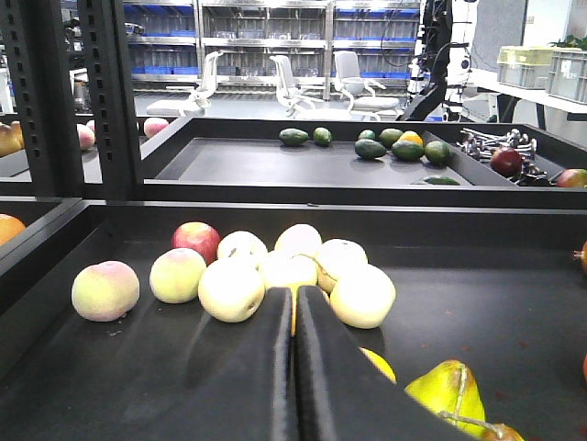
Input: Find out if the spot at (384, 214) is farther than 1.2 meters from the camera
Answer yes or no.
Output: no
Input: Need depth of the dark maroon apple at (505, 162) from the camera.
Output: 1.189 meters from the camera.
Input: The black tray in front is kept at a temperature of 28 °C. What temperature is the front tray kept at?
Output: The front tray is kept at 28 °C.
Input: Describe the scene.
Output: A dark gripper reaches over a black tray holding a group of pale yellow and pink round fruits, with a yellow-green fruit near the lower right. Behind it is another black tray with several small dark green fruits and a few reddish ones. White chairs and metal shelving stand in the background.
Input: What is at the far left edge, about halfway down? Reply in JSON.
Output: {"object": "orange round fruit"}
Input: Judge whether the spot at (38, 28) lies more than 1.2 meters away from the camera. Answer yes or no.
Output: no
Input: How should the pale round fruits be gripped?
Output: Gently, around the sides, to avoid bruising.
